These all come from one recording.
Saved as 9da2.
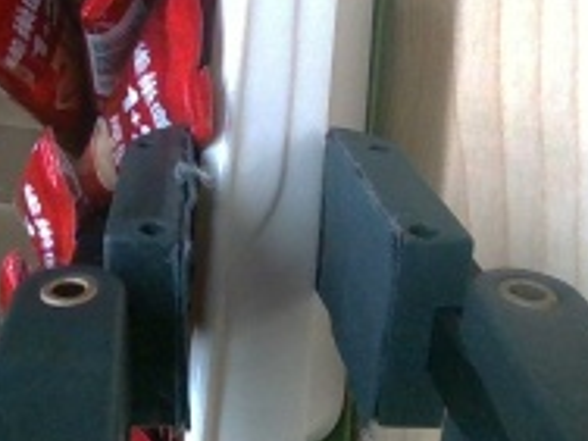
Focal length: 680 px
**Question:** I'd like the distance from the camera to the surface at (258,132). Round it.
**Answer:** Close to 0.09m.

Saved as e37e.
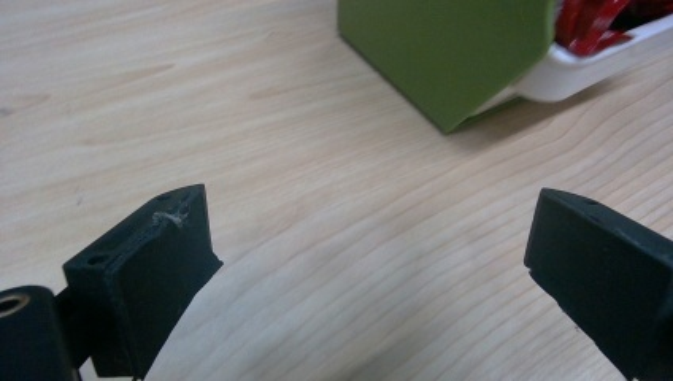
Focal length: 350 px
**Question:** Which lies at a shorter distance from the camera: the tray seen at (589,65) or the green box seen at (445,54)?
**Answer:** I'd say the tray.

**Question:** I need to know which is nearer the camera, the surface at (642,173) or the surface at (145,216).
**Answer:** It's the surface at (145,216).

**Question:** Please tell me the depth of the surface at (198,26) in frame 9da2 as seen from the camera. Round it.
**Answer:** Depth: 0.09m.

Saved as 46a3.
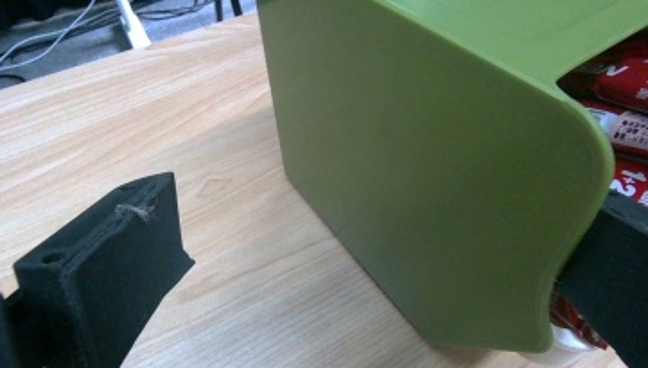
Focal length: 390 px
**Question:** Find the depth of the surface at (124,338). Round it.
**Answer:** It's about 0.07m away.

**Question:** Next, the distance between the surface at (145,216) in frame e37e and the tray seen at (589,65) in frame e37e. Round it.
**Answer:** Somewhere around 0.16m.

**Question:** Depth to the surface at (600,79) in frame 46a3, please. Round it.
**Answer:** 0.14m, roughly.

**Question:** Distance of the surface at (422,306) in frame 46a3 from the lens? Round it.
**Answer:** I'd estimate 0.15m.

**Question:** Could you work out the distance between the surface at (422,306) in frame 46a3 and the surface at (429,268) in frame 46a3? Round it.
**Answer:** About 0.03m.

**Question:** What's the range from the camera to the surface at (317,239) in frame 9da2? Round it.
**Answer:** Maybe 0.10m.

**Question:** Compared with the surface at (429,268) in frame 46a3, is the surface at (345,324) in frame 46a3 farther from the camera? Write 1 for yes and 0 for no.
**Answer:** 1

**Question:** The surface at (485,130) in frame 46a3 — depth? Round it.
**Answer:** Its depth is about 0.08m.

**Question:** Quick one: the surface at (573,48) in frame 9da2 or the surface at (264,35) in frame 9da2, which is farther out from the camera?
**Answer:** The surface at (573,48) in frame 9da2.

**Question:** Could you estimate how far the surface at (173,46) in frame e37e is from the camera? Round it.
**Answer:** I'd estimate 0.24m.

